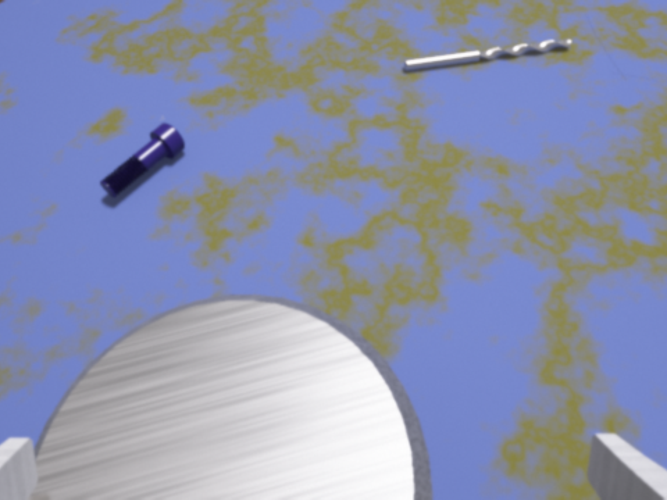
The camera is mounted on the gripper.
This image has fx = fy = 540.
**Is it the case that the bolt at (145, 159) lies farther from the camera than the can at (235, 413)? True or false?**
true

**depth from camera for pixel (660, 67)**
about 218 millimetres

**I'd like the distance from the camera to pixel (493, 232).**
about 177 millimetres

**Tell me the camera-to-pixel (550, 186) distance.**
about 187 millimetres

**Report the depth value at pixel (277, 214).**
about 187 millimetres

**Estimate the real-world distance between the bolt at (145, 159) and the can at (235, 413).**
about 116 millimetres

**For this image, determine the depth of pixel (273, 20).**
about 253 millimetres

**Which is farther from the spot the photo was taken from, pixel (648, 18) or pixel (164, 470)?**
pixel (648, 18)

